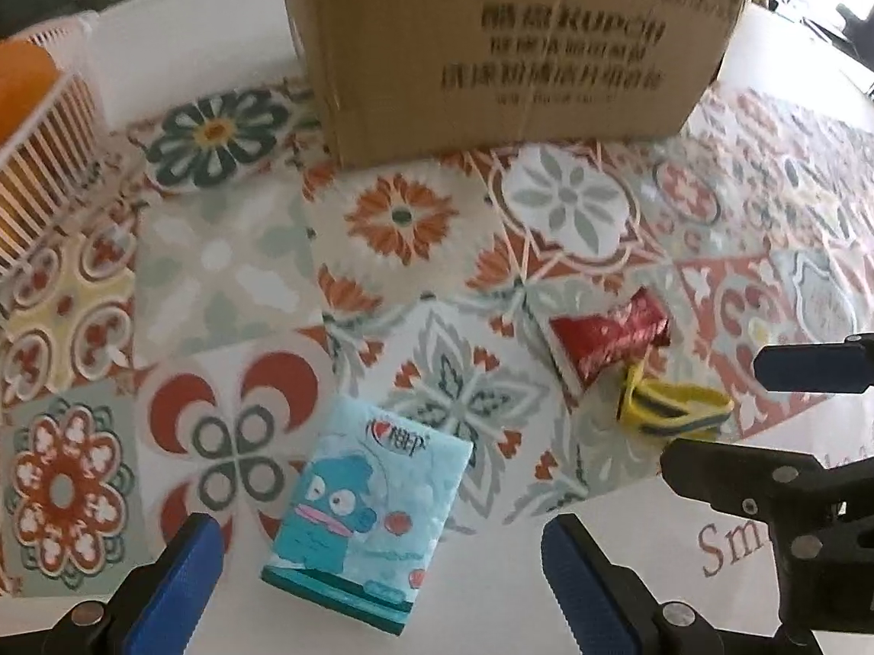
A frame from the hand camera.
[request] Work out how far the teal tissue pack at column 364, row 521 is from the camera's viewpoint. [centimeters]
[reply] 15 cm.
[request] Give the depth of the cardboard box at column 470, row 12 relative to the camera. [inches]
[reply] 5 in.
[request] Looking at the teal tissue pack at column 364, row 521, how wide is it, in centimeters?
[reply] 5 cm.
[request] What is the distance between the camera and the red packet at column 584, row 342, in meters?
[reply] 0.18 m.
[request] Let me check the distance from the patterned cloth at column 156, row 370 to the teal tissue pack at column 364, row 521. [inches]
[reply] 5 in.
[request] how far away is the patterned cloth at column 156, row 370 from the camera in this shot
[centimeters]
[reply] 20 cm.
